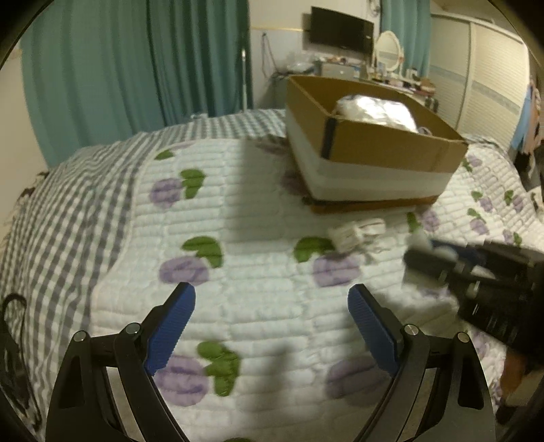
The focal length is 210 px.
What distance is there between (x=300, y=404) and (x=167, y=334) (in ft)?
0.335

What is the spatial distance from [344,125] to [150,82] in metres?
1.965

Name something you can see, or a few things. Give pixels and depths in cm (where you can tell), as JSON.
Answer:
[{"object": "grey checked sheet", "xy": [67, 204]}, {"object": "crumpled white cloth", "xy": [356, 233], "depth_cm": 18.2}, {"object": "black cable", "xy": [16, 296]}, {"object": "cardboard box", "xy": [391, 149], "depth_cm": 15.8}, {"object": "mirror", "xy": [388, 54]}]

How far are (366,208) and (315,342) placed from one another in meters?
0.163

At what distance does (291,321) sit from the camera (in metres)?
0.150

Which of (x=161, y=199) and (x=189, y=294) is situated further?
(x=161, y=199)

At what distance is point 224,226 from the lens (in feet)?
0.690

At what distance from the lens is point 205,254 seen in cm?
19.0

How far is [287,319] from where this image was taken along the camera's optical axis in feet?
0.497

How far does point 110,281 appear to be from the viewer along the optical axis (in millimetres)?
154

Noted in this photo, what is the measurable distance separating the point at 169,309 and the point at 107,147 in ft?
1.686

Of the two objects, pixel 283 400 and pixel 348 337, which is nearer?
pixel 283 400

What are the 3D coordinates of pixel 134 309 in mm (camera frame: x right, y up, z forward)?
(-113, -68, 139)

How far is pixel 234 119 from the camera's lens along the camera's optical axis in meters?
0.394

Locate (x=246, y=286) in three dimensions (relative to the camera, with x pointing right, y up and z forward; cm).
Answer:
(-2.0, -4.9, 17.0)

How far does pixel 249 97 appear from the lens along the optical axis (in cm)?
174.6

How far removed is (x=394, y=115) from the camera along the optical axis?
6.13 inches
